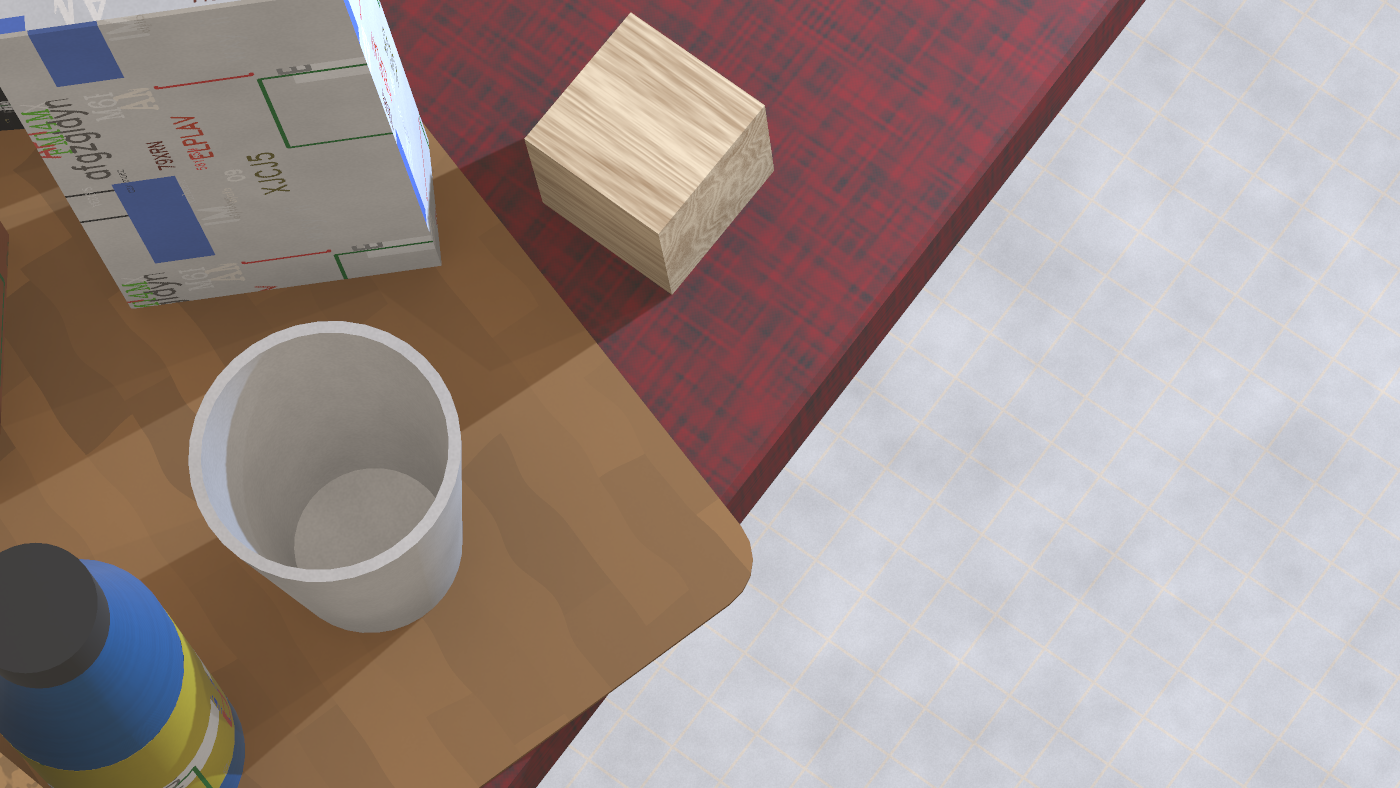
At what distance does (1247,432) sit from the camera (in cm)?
195.6

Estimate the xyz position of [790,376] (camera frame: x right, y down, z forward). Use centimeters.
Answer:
(2.3, -0.5, 104.0)

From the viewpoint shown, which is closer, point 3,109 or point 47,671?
point 47,671

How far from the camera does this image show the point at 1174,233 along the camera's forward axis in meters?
1.992

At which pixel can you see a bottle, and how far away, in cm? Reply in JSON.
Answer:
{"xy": [106, 681], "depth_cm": 90.8}

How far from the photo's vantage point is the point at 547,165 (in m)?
1.026

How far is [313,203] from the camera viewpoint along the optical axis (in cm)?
100.6

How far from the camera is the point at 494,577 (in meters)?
1.027

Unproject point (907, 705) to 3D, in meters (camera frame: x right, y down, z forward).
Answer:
(0.099, 0.149, 1.924)

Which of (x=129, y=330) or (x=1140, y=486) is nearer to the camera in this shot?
(x=129, y=330)

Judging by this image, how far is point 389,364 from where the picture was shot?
974 millimetres

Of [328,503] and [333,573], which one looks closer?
[333,573]

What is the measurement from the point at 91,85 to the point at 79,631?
0.129 metres

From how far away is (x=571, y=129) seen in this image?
1.020 m

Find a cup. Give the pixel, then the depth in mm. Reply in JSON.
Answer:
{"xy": [335, 472], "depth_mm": 1032}

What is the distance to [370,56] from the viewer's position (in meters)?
0.942

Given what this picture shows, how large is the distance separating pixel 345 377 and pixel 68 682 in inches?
4.84

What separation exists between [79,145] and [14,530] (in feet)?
0.427

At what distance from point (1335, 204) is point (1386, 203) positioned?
2.5 cm
